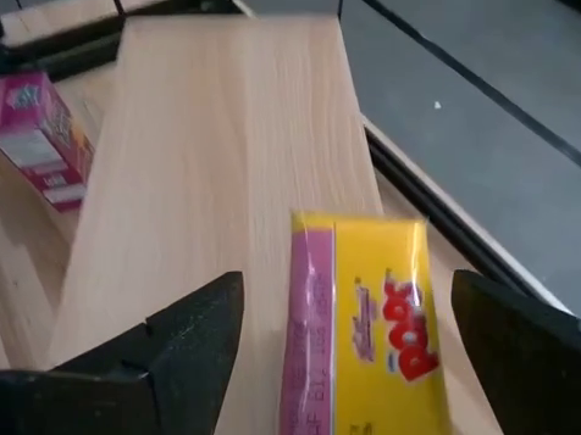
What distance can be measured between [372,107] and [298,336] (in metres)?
1.75

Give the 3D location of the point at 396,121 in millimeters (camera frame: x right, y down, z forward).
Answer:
(460, -418, 1690)

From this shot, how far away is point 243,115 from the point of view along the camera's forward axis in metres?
0.31

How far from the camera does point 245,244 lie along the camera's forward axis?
0.25m

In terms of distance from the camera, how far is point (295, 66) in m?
0.34

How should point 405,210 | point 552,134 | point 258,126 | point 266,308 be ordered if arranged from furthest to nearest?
point 552,134
point 405,210
point 258,126
point 266,308

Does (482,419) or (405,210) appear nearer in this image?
(482,419)

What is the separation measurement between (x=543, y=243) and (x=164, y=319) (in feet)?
5.30

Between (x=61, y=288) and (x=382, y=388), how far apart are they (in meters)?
0.39

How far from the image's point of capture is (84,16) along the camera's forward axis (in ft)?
1.98

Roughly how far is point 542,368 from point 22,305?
438 mm

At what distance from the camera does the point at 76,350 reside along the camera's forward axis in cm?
21.8

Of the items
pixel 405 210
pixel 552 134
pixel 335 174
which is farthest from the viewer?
pixel 552 134

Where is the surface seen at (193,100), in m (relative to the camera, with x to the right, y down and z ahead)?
(-0.076, -0.093, 0.318)

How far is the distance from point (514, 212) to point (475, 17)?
4.140 feet

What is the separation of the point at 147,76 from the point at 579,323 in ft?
1.12

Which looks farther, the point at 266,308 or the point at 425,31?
the point at 425,31

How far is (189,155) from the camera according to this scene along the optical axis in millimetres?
289

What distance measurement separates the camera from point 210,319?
81mm

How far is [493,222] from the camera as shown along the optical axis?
1.43m

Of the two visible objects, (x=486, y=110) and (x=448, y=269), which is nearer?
(x=448, y=269)

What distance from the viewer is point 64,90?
53.7 cm

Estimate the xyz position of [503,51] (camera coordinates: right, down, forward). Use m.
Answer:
(1.087, -0.847, 1.941)
